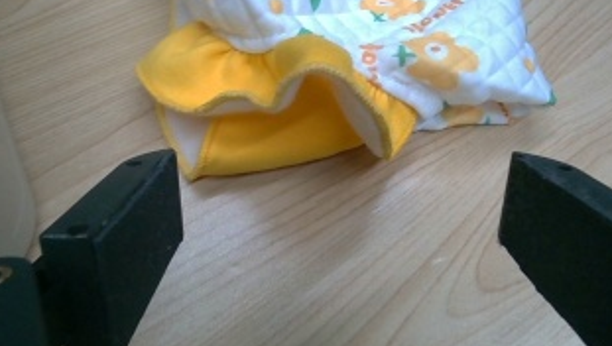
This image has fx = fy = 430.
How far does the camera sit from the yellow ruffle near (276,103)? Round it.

13 centimetres

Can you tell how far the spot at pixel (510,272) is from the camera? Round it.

15 centimetres

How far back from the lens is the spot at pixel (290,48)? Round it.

13 centimetres

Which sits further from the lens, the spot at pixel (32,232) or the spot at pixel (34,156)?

the spot at pixel (34,156)

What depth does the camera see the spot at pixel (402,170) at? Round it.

17 centimetres

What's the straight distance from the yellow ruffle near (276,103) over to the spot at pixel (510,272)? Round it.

10 centimetres

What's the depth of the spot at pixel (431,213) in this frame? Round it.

16 centimetres

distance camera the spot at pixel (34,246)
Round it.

14 centimetres

